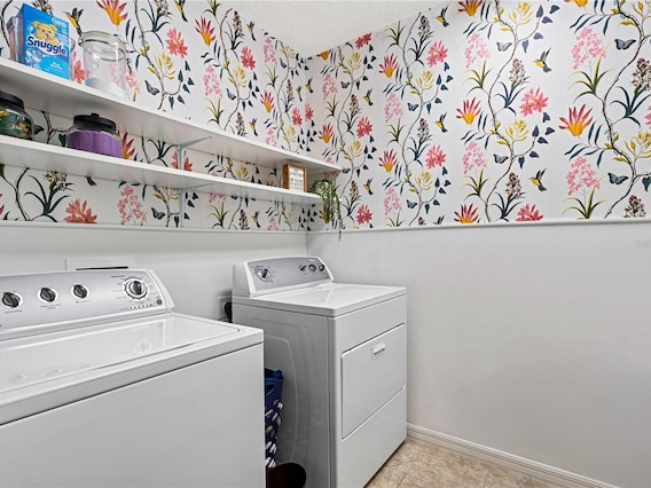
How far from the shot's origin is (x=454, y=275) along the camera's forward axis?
1982 millimetres

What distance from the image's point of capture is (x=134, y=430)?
0.78 meters

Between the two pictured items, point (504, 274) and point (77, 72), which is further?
point (504, 274)

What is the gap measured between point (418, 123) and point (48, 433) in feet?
6.83

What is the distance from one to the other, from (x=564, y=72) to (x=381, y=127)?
93cm

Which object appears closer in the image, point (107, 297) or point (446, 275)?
point (107, 297)

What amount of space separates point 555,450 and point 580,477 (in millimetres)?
127

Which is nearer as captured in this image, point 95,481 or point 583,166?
point 95,481

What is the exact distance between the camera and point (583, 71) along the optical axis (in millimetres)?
1658

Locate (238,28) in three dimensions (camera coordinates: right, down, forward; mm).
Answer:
(-503, -1249, 2032)

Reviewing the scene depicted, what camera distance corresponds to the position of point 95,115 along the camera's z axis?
1.23m

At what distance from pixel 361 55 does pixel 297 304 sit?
169 centimetres

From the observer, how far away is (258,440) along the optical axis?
1086 mm

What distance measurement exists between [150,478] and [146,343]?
321 millimetres

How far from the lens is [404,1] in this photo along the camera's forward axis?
199 cm

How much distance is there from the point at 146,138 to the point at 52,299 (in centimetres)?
84

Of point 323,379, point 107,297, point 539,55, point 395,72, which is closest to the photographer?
point 107,297

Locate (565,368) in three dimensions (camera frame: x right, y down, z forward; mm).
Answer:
(1120, 582, 1715)

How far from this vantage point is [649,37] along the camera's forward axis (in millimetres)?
1541

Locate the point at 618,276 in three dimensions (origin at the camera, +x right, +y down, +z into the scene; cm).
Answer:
(127, 14, 160)

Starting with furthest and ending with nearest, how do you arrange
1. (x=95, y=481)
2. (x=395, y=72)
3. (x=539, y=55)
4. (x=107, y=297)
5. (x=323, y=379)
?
1. (x=395, y=72)
2. (x=539, y=55)
3. (x=323, y=379)
4. (x=107, y=297)
5. (x=95, y=481)

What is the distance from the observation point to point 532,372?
179 centimetres

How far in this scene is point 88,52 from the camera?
51.0 inches
